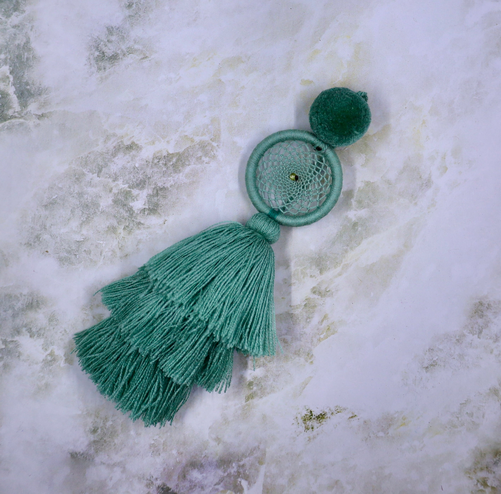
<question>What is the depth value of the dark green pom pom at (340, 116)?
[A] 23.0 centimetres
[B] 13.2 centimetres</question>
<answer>[A]</answer>
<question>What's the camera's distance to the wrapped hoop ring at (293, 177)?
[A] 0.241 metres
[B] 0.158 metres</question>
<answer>[A]</answer>
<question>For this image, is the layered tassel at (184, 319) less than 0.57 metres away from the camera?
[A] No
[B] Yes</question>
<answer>[B]</answer>
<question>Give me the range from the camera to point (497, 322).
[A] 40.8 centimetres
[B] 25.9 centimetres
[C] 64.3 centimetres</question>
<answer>[B]</answer>
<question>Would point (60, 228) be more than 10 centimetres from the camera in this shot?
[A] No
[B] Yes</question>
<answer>[B]</answer>
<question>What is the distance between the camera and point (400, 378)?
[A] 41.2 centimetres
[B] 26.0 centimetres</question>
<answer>[B]</answer>
